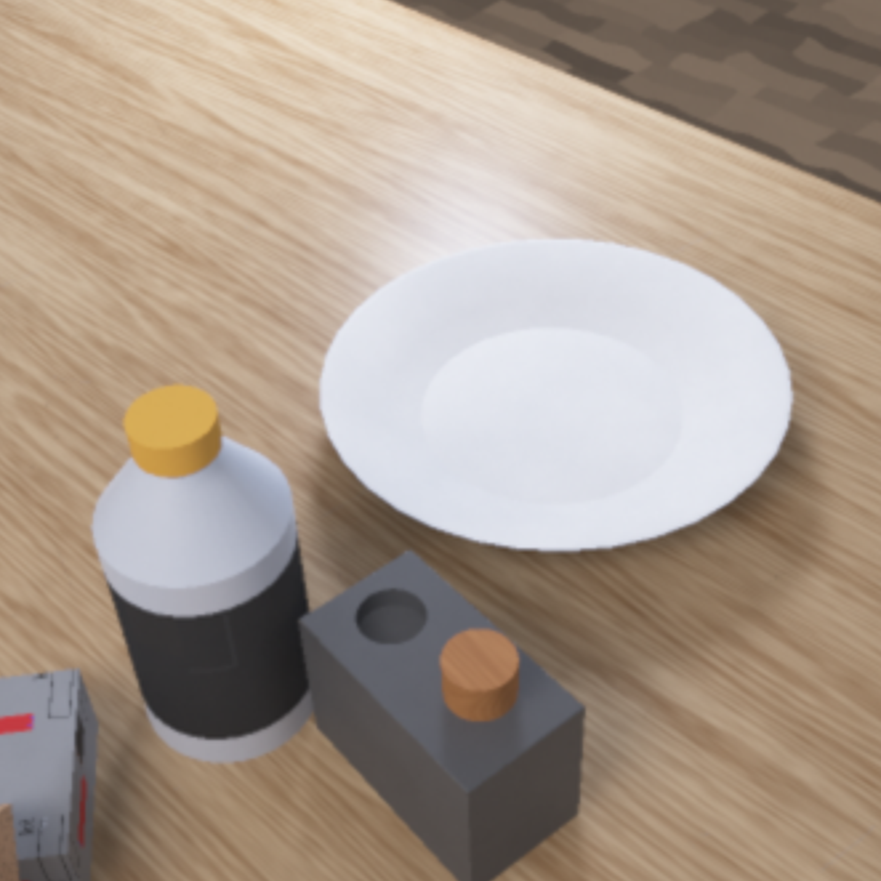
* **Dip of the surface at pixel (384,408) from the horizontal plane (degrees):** 26
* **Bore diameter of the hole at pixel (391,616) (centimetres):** 2.5
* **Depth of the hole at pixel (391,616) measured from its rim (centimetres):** 0.9
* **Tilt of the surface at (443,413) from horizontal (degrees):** 0
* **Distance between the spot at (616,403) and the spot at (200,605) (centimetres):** 26.1
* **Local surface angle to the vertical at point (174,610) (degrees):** 0
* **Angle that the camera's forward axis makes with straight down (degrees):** 46
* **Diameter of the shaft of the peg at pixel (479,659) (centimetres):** 2.5
